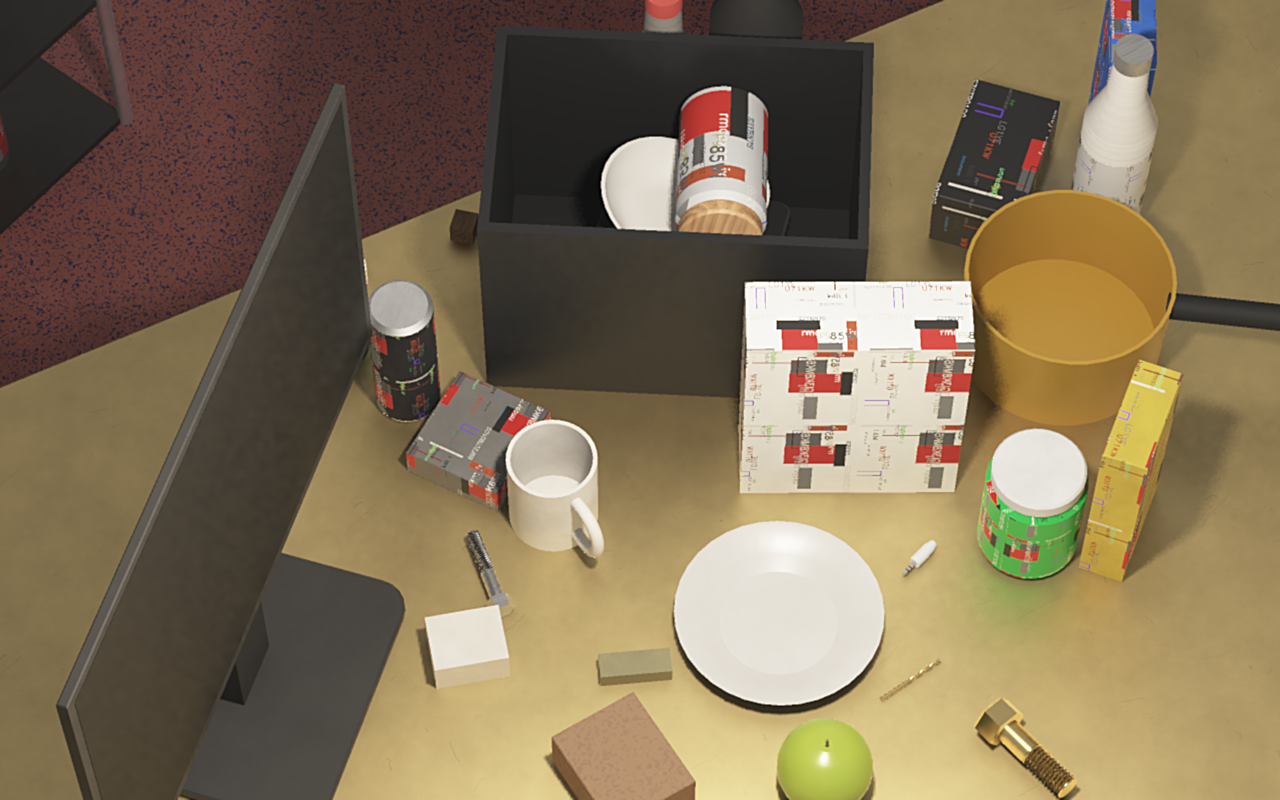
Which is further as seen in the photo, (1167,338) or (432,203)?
(432,203)

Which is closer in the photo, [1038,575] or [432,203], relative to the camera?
[1038,575]

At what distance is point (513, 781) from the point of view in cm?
273.3

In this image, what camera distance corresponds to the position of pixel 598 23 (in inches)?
167.29

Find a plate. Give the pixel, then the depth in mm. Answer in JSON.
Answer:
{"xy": [779, 613], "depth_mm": 2807}

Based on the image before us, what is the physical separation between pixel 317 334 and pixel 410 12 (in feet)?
5.463

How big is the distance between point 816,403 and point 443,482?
32.0cm

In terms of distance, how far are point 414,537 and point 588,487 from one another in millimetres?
158

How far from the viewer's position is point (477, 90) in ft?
13.764

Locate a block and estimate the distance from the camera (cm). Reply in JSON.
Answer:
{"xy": [464, 226], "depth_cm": 298.9}

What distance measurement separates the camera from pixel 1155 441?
269.6 centimetres

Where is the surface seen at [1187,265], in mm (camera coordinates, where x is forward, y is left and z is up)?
(2991, -458, 112)

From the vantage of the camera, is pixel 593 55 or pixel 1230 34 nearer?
pixel 593 55

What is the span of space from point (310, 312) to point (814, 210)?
57.1cm

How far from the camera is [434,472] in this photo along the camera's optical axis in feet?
9.386

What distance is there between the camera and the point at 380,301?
110.57 inches

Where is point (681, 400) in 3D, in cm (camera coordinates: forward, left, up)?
(291.8, -3.4, 0.0)

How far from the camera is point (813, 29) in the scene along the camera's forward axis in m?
4.245

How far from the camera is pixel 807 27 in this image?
4.246 meters
